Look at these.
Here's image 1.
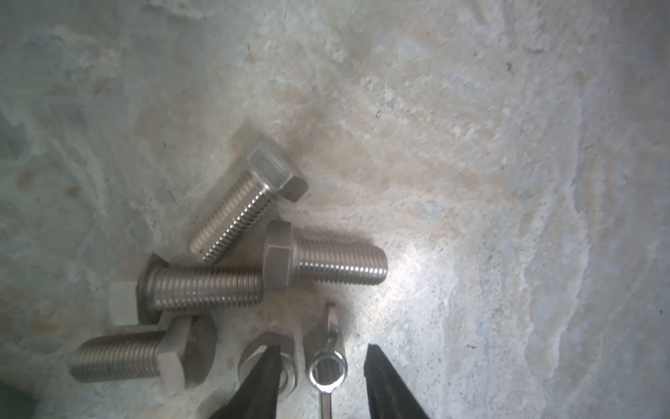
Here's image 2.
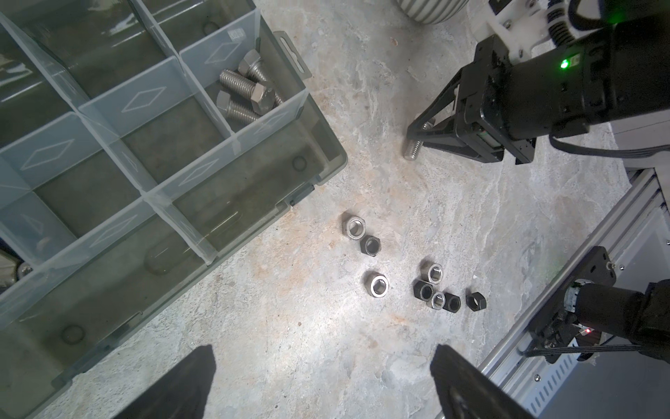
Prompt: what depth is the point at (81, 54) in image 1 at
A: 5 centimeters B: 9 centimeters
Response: B

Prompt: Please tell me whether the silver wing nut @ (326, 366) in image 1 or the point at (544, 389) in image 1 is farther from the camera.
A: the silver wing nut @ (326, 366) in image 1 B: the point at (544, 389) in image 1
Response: B

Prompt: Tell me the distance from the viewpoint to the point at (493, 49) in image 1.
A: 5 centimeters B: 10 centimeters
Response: B

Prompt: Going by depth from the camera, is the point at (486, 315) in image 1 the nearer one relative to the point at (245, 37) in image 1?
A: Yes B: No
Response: B

